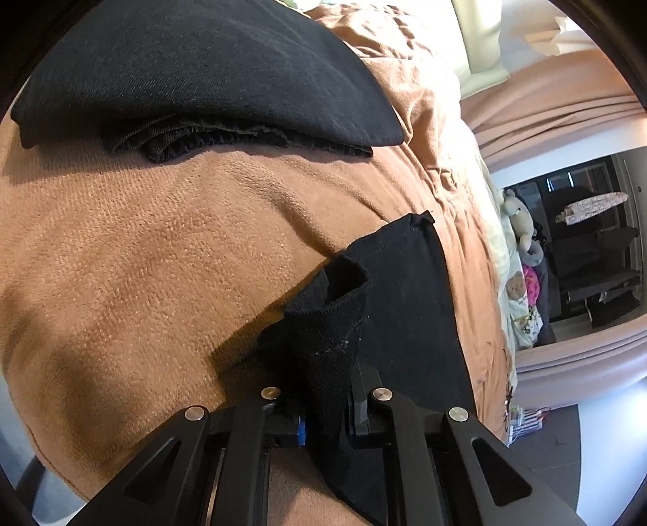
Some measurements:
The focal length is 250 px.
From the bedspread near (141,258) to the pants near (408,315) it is 19 cm.
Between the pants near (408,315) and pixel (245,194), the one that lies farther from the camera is the pants near (408,315).
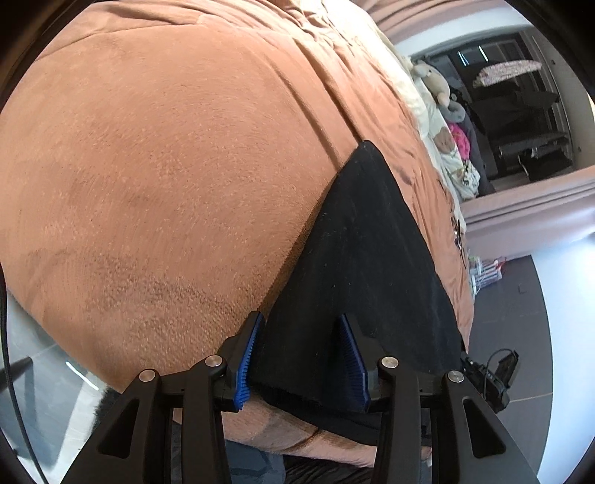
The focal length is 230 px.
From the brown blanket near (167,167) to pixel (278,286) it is 9 cm.
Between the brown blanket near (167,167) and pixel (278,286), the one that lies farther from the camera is pixel (278,286).
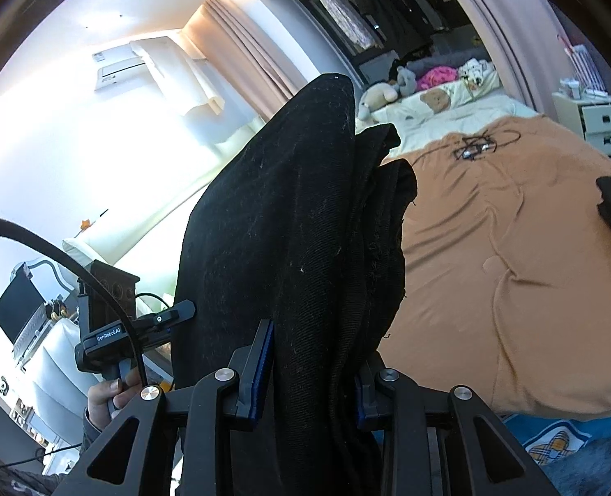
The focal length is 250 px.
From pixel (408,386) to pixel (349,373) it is 2 cm.
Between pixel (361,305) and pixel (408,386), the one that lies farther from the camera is pixel (361,305).
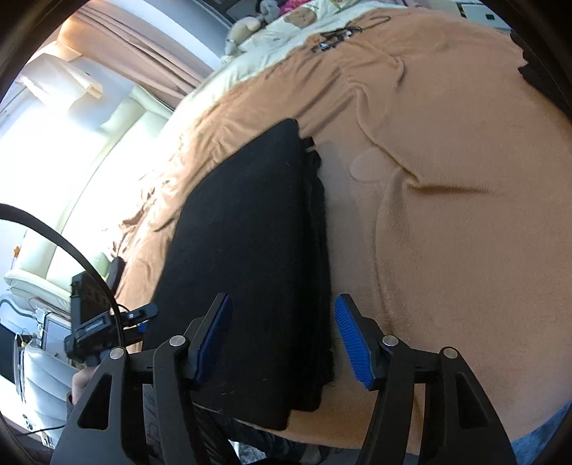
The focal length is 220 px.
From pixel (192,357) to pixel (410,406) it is 7 cm.
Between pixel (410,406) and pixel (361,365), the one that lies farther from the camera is pixel (361,365).
